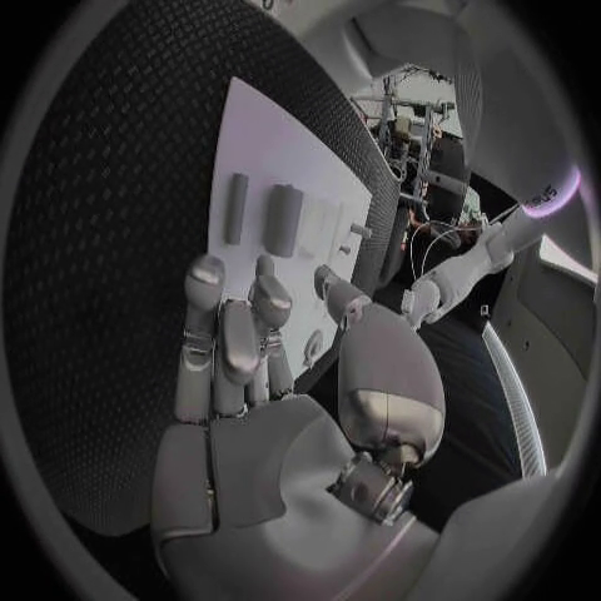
distance camera to the surface at (401, 217)	1311 mm.
the bars at (284, 219) z-depth	159 mm.
which farther the surface at (420, 165) vs the surface at (348, 274)	The surface at (420, 165).
direct distance the surface at (223, 120)–the bars at (284, 219)	94 mm.
distance between the surface at (377, 159) and the surface at (420, 165)	996 mm.
